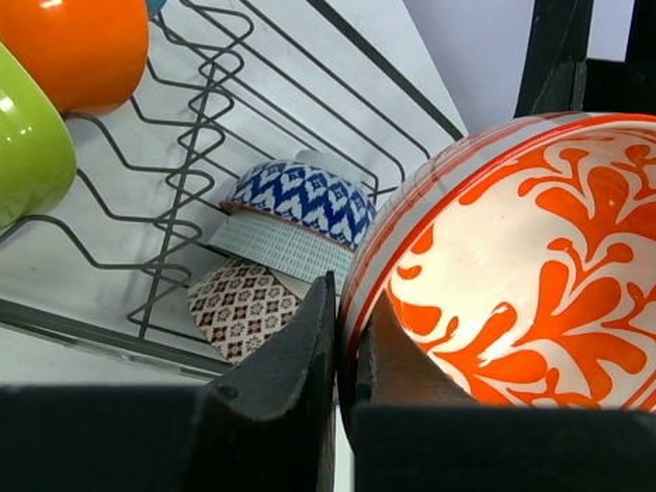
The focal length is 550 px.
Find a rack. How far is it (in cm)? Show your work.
Position in the image: (158, 165)
Edges: (23, 329), (330, 4)
Size in pixels = sqrt((330 - 23)^2 + (329 - 4)^2) = 447 px
Physical size ≈ 27.6 cm
Distance = focal length * physical size / size in pixels = 550 * 27.6 / 447 = 34.0 cm
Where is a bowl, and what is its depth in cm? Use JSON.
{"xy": [556, 259], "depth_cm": 17.6}
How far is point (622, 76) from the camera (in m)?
0.216
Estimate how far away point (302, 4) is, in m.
0.536
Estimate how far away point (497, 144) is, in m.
0.121
